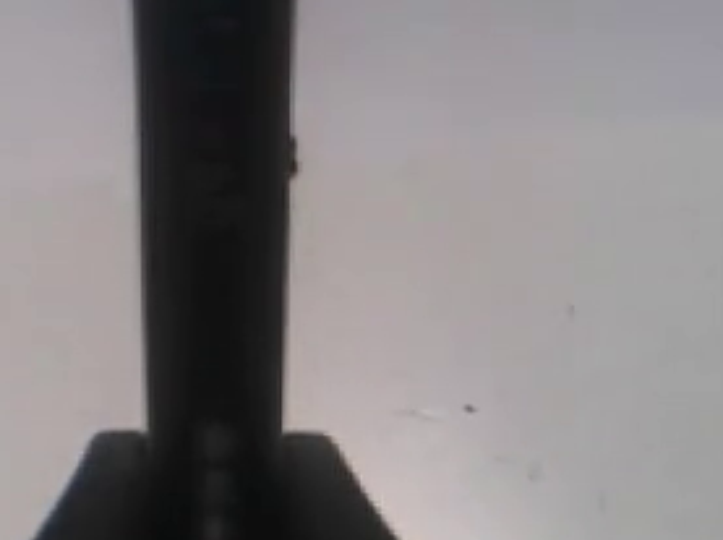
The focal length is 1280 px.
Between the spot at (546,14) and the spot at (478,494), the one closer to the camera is the spot at (546,14).
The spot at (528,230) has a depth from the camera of 16 centimetres.
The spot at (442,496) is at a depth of 20 centimetres.
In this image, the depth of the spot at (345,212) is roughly 17 centimetres.
